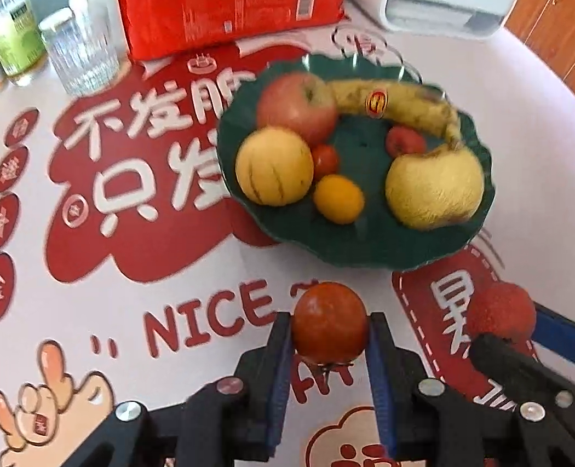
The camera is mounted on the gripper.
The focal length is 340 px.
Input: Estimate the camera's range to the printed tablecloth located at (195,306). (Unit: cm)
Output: 21.8 centimetres.
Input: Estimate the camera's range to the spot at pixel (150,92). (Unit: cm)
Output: 31.8 centimetres.
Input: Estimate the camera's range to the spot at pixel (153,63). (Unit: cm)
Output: 34.3 centimetres.
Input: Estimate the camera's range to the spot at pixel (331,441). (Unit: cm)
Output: 18.0 centimetres.
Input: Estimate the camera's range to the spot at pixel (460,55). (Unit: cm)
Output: 40.1 centimetres.
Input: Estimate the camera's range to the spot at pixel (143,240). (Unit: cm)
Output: 23.9 centimetres.
